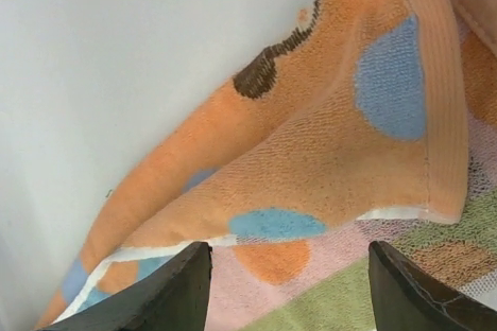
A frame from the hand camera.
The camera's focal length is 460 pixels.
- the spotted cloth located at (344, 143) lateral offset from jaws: 0.022 metres to the right
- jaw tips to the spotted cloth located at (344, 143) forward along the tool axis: 0.049 metres
